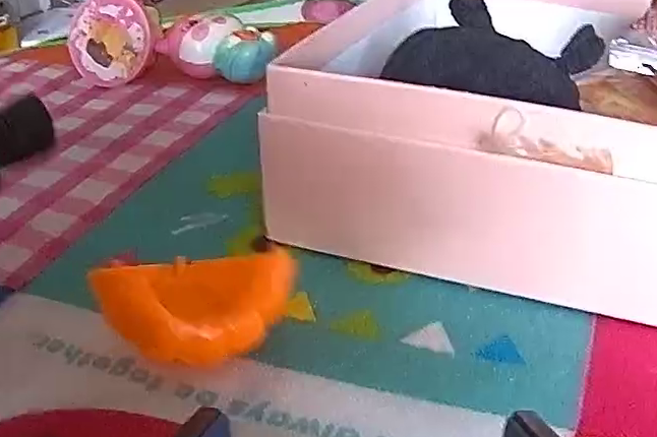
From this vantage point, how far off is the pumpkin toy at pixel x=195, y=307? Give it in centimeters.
21.0
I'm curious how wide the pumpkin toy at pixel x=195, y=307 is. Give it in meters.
0.032
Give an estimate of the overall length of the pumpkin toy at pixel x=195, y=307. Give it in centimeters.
5.5
